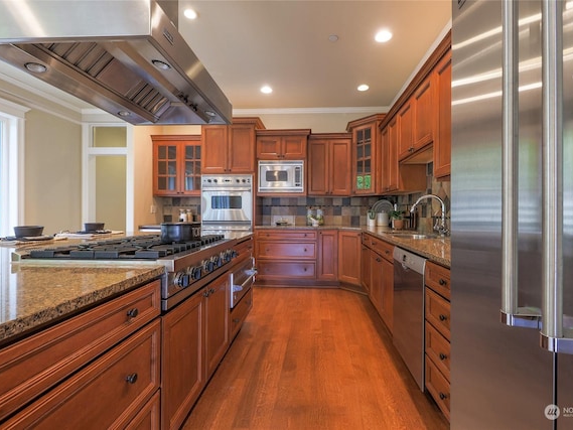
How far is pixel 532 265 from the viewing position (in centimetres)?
62

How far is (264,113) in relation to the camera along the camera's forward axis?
4.70 meters

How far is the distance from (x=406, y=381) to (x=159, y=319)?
60.1 inches

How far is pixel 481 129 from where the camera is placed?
796 millimetres

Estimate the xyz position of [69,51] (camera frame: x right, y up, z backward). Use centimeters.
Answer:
(-92, 70, -125)

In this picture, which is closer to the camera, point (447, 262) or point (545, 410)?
point (545, 410)

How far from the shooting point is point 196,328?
1419mm

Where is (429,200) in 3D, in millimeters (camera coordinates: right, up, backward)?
(1611, 158, -3110)

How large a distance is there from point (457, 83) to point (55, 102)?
509cm

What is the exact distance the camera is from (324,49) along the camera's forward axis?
2.92 meters

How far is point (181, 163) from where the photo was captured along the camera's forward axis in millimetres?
4649

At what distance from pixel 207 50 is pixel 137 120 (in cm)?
158

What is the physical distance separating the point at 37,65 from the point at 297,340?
2.27m

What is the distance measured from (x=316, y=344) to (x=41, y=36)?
2317 mm

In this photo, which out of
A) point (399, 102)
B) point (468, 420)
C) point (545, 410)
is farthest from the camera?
point (399, 102)

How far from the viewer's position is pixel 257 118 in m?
4.08

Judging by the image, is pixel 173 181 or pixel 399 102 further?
pixel 173 181

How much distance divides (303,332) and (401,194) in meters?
2.49

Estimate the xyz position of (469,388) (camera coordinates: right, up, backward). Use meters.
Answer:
(0.57, -0.54, -0.85)

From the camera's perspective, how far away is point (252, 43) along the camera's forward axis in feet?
9.46

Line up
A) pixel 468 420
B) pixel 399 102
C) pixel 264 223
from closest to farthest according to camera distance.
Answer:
pixel 468 420 → pixel 399 102 → pixel 264 223

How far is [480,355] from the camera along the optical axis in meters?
0.80

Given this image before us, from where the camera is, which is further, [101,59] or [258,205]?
[258,205]
